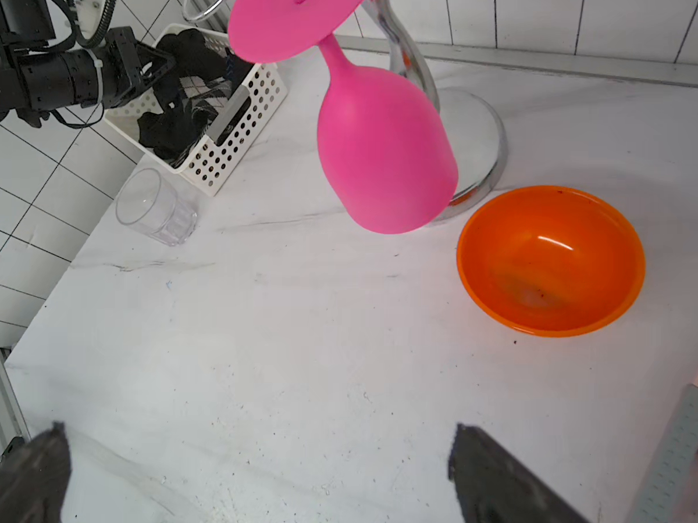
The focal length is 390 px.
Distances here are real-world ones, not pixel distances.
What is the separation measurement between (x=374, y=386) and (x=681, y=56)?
401 millimetres

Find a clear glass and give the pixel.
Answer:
(155, 206)

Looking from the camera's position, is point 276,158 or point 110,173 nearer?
point 276,158

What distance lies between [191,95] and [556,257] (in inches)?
18.94

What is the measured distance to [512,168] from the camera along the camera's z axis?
42.9 cm

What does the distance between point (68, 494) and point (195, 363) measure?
232 mm

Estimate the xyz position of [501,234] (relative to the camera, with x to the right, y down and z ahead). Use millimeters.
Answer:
(121, -23, 369)

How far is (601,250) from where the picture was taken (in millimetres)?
344

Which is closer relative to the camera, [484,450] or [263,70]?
[484,450]

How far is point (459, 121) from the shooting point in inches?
17.46

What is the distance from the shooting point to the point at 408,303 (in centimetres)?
41.1

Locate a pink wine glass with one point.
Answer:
[378,141]

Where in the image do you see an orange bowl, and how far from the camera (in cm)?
(550, 261), 37.0 cm

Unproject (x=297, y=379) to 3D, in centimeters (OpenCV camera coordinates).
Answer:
(-5.8, 11.4, 41.4)

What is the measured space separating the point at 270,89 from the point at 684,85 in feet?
1.385

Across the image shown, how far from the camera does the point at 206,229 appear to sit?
531 mm

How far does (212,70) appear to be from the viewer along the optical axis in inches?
21.48

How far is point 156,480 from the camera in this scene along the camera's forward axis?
420 millimetres

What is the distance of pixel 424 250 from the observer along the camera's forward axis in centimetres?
42.4

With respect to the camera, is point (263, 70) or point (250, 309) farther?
point (263, 70)
